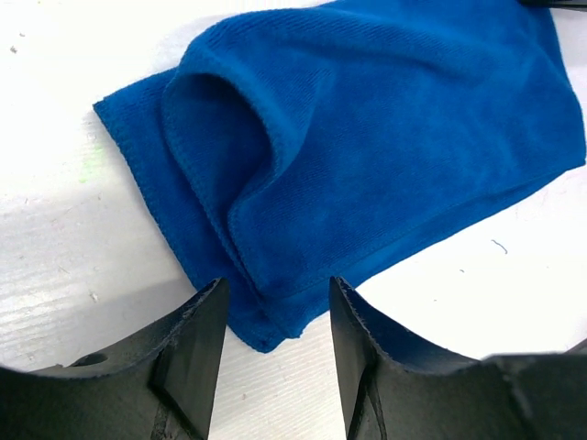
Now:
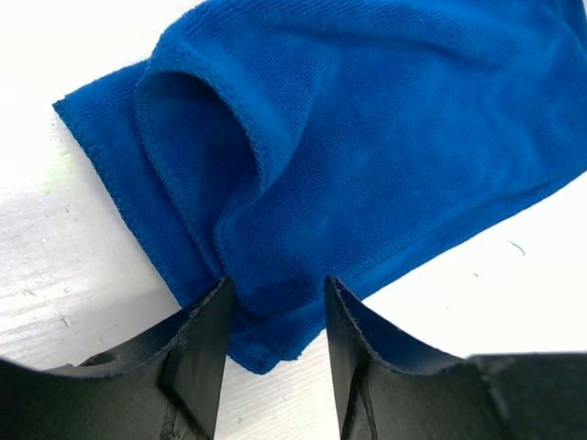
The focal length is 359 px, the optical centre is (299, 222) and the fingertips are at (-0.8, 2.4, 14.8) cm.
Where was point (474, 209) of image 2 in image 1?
[458, 207]
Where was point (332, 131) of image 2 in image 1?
[331, 134]
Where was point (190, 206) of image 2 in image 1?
[207, 193]
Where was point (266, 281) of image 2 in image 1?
[273, 265]
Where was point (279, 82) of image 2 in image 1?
[285, 88]
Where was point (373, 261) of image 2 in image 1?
[367, 251]
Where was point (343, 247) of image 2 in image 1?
[340, 238]
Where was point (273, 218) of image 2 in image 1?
[279, 210]
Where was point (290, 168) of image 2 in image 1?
[293, 165]
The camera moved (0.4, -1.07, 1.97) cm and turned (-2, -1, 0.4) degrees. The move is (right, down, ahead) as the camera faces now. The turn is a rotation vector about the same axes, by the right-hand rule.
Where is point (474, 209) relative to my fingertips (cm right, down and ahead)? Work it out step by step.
In image 1: (458, 207)
Lens distortion: small
Without the rotation = (458, 207) rotated by (2, 1, -0.4) degrees = (466, 193)
Disparity in y = 193 - 209 = -16 px
Pixels from centre = 193 - 222 = -29 px
Depth = (focal length × move down - pixels from centre × move ahead) / disparity = (359 × (-1.07) - (-29) × 1.97) / (-16) = (-384.13 - (-57.13)) / (-16) = -327 / (-16) = 20.4 cm
Right of the camera = (x - centre x) × depth / focal length = (474 - 299) × 20.4 / 359 = 9.9 cm
Down from the camera = (y - centre y) × depth / focal length = (209 - 222) × 20.4 / 359 = -0.7 cm
Offset = (right, down, depth) - fingertips = (9.9, -0.7, 20.4) - (-0.8, 2.4, 14.8) = (10.7, -3.1, 5.6) cm
Would the fingertips close on that exact spot? no
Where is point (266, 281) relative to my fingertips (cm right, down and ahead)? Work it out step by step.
In image 1: (273, 265)
Lens distortion: small
Without the rotation = (273, 265) rotated by (2, 1, -0.4) degrees = (280, 252)
Disparity in y = 252 - 281 = -29 px
Pixels from centre = 252 - 222 = 30 px
Depth = (focal length × move down - pixels from centre × move ahead) / disparity = (359 × (-1.07) - 30 × 1.97) / (-29) = (-384.13 - 59.1) / (-29) = -443.23 / (-29) = 15.3 cm
Right of the camera = (x - centre x) × depth / focal length = (266 - 299) × 15.3 / 359 = -1.4 cm
Down from the camera = (y - centre y) × depth / focal length = (281 - 222) × 15.3 / 359 = 2.5 cm
Offset = (right, down, depth) - fingertips = (-1.4, 2.5, 15.3) - (-0.8, 2.4, 14.8) = (-0.6, 0.1, 0.5) cm
Would the fingertips close on that exact spot? yes
